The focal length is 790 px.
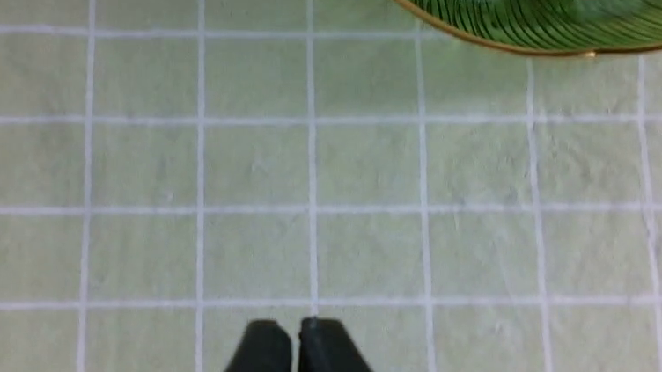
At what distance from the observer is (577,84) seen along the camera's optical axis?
1.158 ft

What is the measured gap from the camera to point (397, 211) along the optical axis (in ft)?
1.108

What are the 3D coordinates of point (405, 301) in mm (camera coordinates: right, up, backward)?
(31, -48, -332)

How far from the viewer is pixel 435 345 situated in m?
0.330

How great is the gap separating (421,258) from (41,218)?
0.159 meters

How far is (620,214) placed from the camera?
34.6cm

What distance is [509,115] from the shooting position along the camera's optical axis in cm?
34.9

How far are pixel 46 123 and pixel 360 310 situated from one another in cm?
15.4

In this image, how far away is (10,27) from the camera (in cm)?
33.6

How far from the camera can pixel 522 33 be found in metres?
0.336

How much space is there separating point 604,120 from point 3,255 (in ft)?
0.855

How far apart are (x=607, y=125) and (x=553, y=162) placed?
29 millimetres

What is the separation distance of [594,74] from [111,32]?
21.0 centimetres

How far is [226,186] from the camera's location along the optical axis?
0.333 meters

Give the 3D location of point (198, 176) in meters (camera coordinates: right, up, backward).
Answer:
(-0.056, 0.004, -0.333)

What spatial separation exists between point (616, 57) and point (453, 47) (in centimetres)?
7.0

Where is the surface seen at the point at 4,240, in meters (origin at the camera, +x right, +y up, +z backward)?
(-0.134, -0.023, -0.321)

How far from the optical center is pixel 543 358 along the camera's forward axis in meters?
0.333
